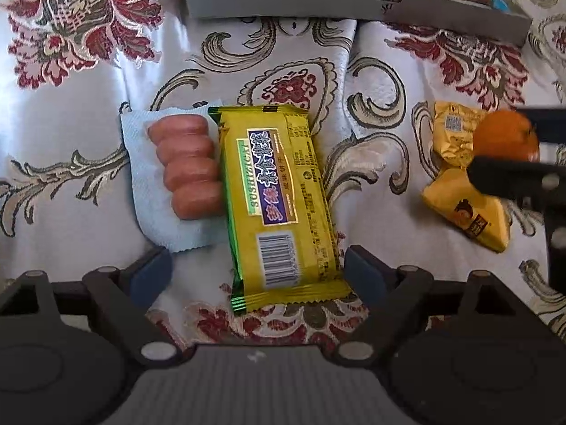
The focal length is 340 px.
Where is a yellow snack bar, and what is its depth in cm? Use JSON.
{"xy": [283, 248], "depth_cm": 15.2}
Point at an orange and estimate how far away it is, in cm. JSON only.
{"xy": [505, 134], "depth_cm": 11.7}
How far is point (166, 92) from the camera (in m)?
0.238
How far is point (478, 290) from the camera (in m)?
0.076
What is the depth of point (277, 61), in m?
0.249
